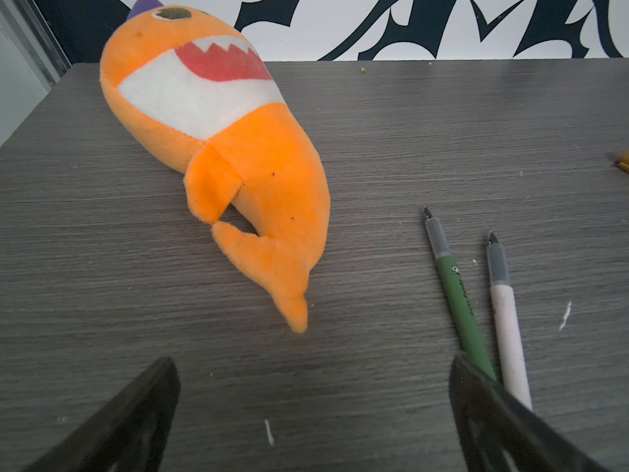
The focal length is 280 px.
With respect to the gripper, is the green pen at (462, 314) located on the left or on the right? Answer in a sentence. Relative to the end effector, the green pen at (462, 314) falls on the right.
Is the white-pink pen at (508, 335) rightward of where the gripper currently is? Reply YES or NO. YES
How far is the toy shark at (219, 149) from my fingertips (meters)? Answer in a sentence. Distance from the claw tips to the toy shark at (219, 149) is estimated at 0.130 m.
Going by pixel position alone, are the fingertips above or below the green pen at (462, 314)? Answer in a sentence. In the frame, the fingertips are below the green pen at (462, 314).
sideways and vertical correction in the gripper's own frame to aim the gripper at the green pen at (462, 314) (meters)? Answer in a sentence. To center the green pen at (462, 314) on the tool axis, the gripper moves 0.092 m to the right and 0.035 m down.
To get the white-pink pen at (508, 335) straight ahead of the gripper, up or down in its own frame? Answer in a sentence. For pointing at the white-pink pen at (508, 335), the required vertical shift in the gripper's frame is down.
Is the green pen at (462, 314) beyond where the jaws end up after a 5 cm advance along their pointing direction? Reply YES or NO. YES
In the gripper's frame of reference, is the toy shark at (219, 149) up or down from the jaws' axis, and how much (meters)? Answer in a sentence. For the arm to point straight at the toy shark at (219, 149), its up/down shift in the end effector's frame is 0.044 m up.
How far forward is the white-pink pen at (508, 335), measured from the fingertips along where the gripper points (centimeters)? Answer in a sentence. Along where the gripper points, the separation between its tips and the white-pink pen at (508, 335) is 4.8 cm.
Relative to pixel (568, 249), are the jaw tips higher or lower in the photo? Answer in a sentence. In the photo, the jaw tips appear lower than pixel (568, 249).
